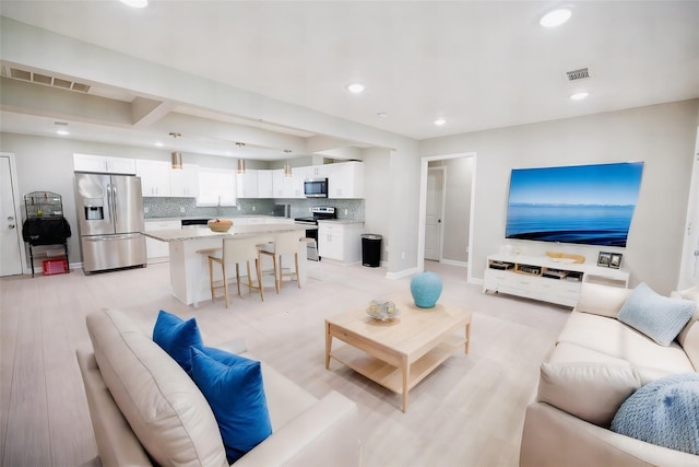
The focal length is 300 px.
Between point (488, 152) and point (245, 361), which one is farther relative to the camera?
point (488, 152)

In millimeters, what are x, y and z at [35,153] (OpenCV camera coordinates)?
(-5566, -1413, 5281)

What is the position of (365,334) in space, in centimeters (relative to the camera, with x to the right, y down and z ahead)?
(11, 72, 212)

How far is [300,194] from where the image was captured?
7.35 m

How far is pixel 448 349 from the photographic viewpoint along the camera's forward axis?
2512 mm

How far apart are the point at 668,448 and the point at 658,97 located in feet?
12.5

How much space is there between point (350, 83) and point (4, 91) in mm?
3254

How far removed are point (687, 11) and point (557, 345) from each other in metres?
2.21

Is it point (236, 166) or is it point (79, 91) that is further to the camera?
point (236, 166)

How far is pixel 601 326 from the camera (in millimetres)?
2320

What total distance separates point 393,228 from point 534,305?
2398mm

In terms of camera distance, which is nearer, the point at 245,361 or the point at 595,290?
the point at 245,361

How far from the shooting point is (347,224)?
624 cm

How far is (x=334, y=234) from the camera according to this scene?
6371mm

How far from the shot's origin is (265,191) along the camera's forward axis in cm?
813

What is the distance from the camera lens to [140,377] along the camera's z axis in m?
0.92

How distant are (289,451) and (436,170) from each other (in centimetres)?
648

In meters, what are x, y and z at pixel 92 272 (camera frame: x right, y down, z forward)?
(-4.64, 0.71, 5.38)

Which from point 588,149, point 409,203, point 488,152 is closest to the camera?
point 588,149

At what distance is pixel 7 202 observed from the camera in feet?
16.5

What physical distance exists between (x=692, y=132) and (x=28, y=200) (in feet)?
31.3

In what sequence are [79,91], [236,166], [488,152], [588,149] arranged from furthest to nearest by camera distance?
[236,166] → [488,152] → [588,149] → [79,91]

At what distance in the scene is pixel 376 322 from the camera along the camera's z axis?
2.32 metres
